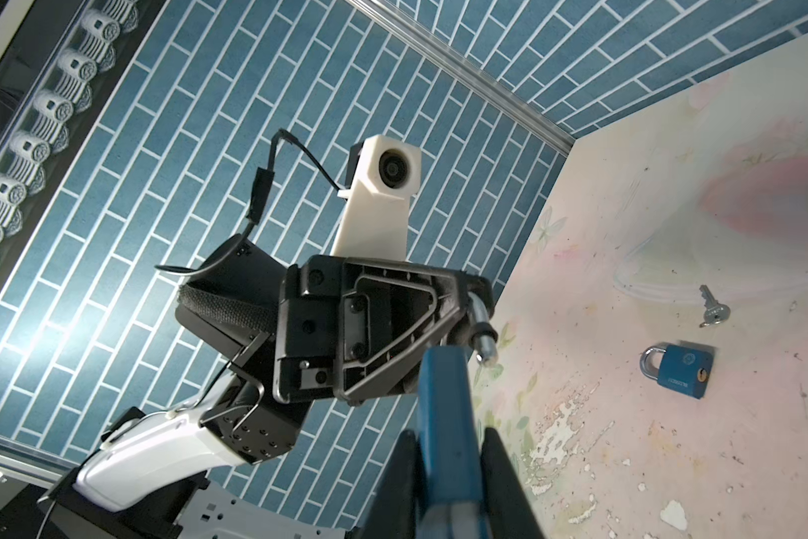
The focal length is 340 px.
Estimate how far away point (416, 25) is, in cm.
70.0
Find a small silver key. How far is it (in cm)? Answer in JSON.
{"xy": [715, 310], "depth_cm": 30.6}
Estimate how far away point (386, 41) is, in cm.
71.3
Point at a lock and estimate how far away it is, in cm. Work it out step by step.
Position in the image: (682, 375)
Edge pixels: (668, 387), (681, 346)
Span in pixels = √((681 − 668)² + (387 − 346)²) = 43 px
Real span ≈ 3.6 cm
Depth = focal length × real span ÷ span in pixels = 340 × 3.6 ÷ 43 = 28.5 cm
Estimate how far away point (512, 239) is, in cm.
79.7
